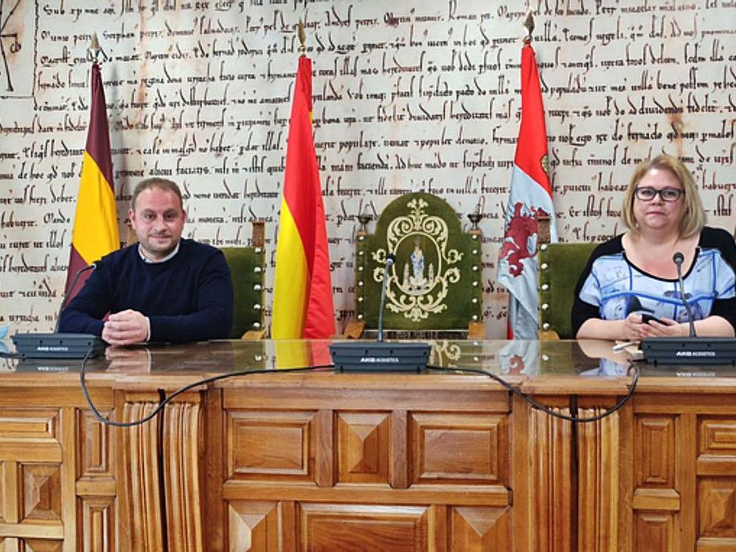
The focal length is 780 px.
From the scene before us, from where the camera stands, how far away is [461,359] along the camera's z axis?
190cm

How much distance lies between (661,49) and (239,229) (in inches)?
91.7

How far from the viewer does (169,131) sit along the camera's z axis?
420 cm

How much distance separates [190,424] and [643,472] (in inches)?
36.6

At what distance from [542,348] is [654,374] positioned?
1.82ft

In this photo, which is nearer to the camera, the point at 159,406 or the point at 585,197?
the point at 159,406

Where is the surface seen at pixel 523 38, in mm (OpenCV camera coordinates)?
(780, -1186, 3902)

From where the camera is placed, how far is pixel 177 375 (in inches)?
66.5

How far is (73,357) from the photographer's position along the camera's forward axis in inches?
81.5

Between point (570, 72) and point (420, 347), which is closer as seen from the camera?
point (420, 347)

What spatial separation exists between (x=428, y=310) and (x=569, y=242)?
0.77 metres

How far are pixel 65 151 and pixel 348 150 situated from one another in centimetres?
155

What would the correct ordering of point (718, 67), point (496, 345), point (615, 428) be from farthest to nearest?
point (718, 67)
point (496, 345)
point (615, 428)

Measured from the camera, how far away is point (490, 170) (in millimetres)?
3984

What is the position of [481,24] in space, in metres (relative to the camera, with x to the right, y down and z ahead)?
(0.58, -1.28, 3.96)

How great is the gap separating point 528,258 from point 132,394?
94.2 inches

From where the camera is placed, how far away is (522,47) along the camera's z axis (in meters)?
3.94

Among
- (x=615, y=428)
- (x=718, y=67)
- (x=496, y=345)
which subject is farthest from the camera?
(x=718, y=67)

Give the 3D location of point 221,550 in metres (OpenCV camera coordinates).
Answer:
(-0.31, 0.59, 1.67)

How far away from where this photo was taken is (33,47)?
4.27 m

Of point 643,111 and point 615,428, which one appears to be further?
point 643,111

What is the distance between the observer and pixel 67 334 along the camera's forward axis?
7.01 feet

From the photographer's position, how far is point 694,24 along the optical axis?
3806mm
